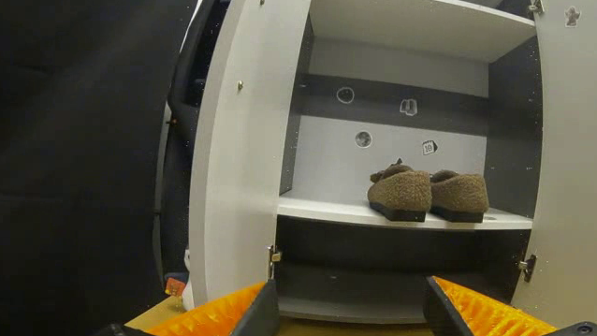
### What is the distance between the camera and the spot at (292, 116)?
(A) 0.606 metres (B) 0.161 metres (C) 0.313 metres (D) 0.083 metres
A

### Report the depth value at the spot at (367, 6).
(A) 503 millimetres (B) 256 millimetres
A

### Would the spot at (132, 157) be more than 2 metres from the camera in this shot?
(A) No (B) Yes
A

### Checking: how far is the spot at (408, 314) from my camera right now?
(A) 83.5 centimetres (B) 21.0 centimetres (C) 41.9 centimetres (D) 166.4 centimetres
C

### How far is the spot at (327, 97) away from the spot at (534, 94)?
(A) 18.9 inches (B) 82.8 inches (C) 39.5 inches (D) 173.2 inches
A

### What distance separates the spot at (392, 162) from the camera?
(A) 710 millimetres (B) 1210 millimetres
A

